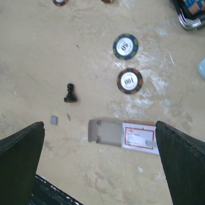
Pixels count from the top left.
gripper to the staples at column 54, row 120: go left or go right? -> Left
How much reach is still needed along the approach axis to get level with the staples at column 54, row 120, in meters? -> 0.140 m
